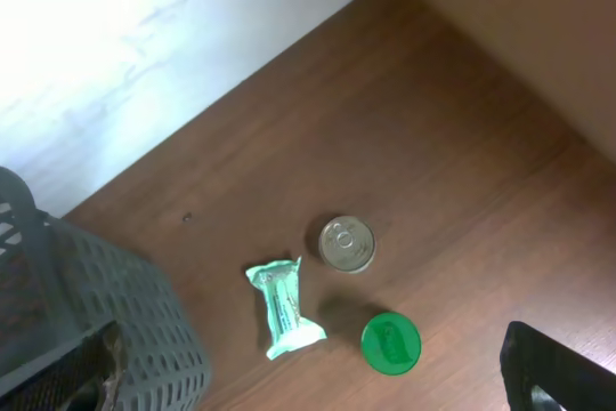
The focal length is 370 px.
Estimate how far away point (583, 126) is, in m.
0.506
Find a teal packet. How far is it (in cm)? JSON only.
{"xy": [298, 332], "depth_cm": 45.8}
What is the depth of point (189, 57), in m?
0.537
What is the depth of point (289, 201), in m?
0.561
